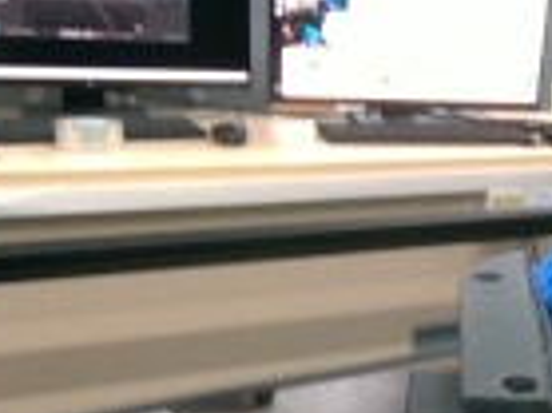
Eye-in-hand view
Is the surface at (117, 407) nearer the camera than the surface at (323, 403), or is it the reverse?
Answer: the surface at (117, 407)
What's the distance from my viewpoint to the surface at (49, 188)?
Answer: 1.32 metres
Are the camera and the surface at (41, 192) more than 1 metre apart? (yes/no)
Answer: yes
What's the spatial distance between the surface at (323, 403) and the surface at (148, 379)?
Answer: 0.81 metres
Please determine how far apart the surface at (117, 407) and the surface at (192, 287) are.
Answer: 0.23 metres
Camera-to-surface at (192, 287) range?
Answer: 1.48 metres
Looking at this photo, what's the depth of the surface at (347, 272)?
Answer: 1.56 metres
